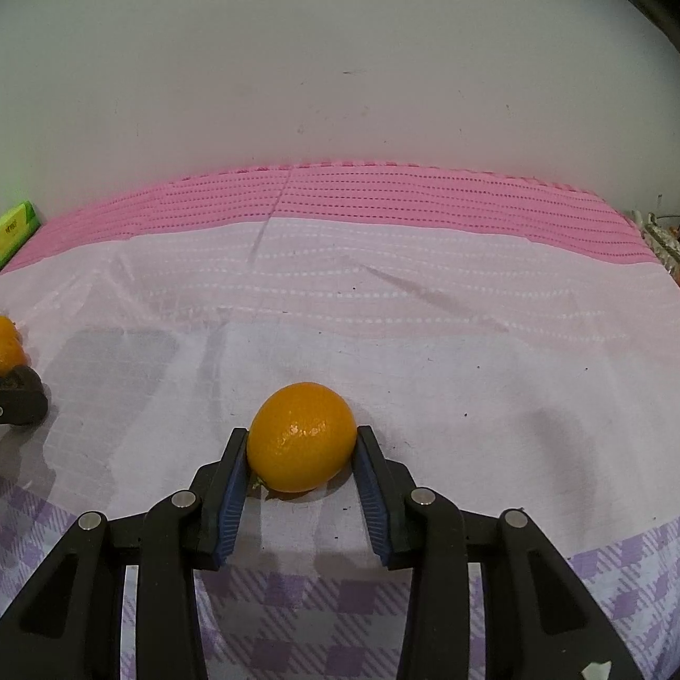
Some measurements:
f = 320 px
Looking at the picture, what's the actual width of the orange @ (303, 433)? 3.7cm
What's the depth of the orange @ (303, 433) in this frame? 9.5cm
